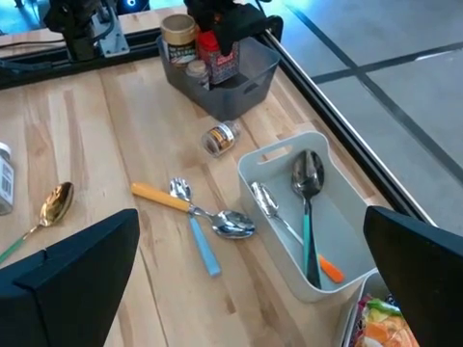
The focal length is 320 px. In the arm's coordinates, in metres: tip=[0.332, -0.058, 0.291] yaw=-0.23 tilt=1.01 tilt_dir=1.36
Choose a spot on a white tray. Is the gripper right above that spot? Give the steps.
White tray: pixel (347, 242)
Where the gripper would land: below the image
Offset right in the image ~ 0.143 m
Offset up in the image ~ 0.133 m
Image right, in the arm's axes = (cos(yaw), sin(yaw)) = (cos(-0.23), sin(-0.23)) = (0.974, -0.228)
Image up, in the arm's axes = (-sin(yaw), cos(yaw)) = (0.228, 0.974)
Move = offset right * image right + offset up * image up = 0.143 * (0.974, -0.228) + 0.133 * (0.228, 0.974) = (0.170, 0.097) m
Goal = tip + move = (0.332, -0.058) + (0.170, 0.097) = (0.502, 0.039) m
Distance to move = sqrt(0.170**2 + 0.097**2) = 0.196 m
Lined up (within 0.02 m)? 0.196 >= 0.02, so no
